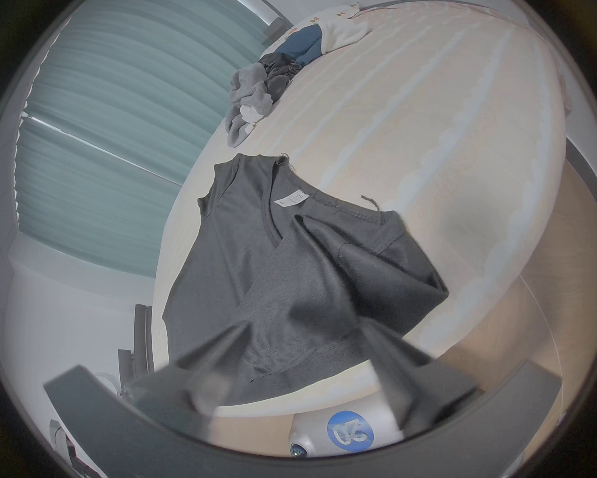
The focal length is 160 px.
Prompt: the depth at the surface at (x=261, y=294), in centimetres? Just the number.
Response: 14.5

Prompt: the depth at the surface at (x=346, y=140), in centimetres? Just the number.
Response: 15.2

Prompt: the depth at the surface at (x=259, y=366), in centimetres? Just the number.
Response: 12.7

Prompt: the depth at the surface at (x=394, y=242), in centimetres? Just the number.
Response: 9.3

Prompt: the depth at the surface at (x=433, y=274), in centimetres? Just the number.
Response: 7.6

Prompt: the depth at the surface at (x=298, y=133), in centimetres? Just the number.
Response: 21.6

